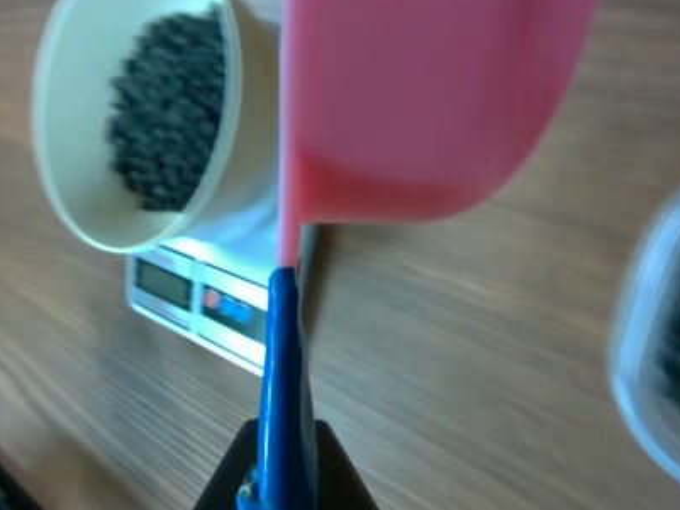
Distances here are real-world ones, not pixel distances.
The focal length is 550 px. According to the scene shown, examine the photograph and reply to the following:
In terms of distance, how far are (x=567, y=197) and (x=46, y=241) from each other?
1.492ft

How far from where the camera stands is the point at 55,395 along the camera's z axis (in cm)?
51.0

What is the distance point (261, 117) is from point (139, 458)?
323 millimetres

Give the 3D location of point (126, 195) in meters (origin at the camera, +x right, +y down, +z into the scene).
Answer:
(-0.140, -0.039, 0.348)

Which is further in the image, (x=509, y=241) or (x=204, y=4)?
(x=204, y=4)

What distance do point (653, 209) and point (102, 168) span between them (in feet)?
1.02

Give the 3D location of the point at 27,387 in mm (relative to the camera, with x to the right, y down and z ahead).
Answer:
(-319, 136, 536)

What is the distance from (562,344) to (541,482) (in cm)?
7.1

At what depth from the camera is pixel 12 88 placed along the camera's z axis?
0.53 metres

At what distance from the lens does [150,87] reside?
330 mm

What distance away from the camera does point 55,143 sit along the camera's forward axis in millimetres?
332

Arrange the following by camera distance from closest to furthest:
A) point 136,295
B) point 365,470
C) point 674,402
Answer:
point 674,402
point 365,470
point 136,295

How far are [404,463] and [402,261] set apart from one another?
0.12 meters

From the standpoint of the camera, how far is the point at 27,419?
53.9 cm

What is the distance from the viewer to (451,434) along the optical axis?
308 millimetres

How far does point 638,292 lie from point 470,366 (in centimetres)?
11.9

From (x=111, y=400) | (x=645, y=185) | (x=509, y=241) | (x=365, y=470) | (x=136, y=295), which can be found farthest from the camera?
(x=111, y=400)

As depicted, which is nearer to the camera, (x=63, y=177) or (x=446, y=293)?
(x=446, y=293)

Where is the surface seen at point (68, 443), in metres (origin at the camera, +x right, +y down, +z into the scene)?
(-0.257, 0.179, 0.501)

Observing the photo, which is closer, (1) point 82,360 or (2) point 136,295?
(2) point 136,295

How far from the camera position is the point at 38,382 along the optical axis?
52.6 cm

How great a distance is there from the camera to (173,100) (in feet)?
1.05

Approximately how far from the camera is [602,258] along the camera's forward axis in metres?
0.27
